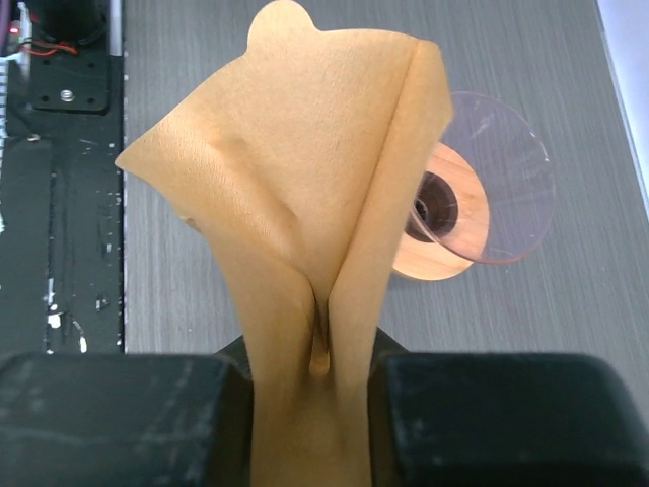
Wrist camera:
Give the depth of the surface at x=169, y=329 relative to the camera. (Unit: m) Looks like 0.378 m.
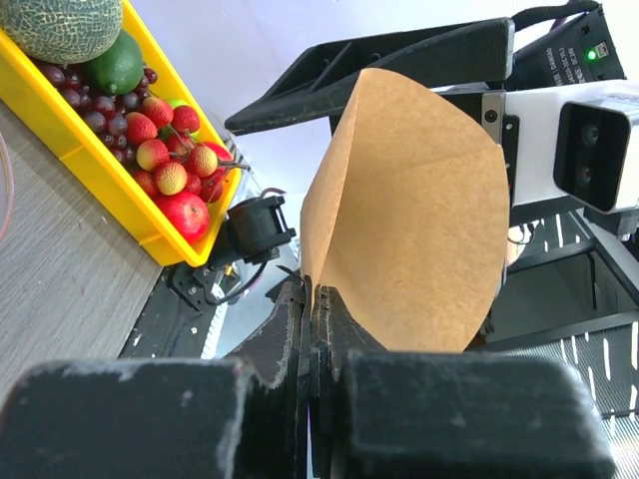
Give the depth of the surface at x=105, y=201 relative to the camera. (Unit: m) Looks like 0.440 m.
